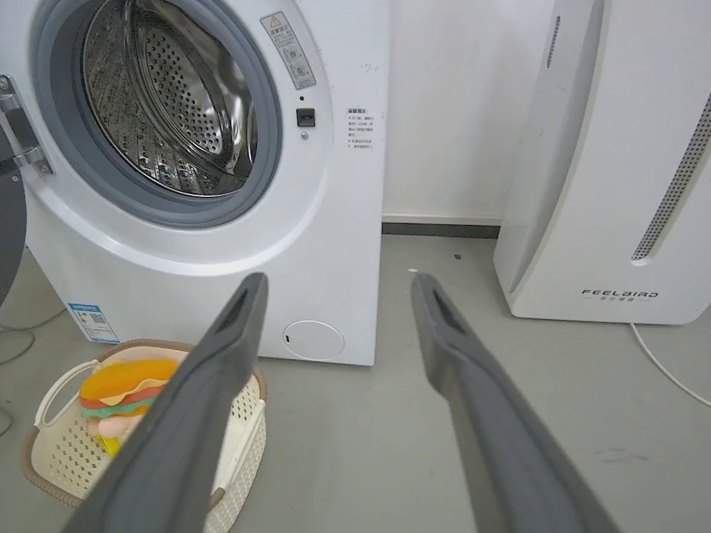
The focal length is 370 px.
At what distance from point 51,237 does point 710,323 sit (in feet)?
4.29

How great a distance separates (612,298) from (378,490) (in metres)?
0.59

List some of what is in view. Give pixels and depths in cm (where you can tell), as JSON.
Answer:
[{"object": "white washing machine", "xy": [230, 281]}, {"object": "cream basket", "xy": [61, 445], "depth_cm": 48.5}, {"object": "white FEELBIRD appliance", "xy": [637, 149], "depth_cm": 56.0}]

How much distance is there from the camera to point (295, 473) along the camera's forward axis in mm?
567

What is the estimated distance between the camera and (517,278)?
800 millimetres

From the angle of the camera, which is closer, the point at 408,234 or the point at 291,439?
the point at 291,439

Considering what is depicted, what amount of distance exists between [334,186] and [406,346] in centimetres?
42.3

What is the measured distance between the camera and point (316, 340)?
66.2 centimetres

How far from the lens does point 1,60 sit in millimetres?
423

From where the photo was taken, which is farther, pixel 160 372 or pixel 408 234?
pixel 408 234

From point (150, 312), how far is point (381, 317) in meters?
0.48

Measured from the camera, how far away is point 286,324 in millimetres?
642

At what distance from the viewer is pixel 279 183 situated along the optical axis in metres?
0.50

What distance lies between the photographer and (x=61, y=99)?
465 millimetres

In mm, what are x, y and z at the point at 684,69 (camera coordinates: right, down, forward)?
(437, -262, 488)

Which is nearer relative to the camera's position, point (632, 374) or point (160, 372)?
point (160, 372)

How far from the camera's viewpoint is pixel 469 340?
0.298ft

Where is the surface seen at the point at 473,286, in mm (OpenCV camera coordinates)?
(291, 48, 926)
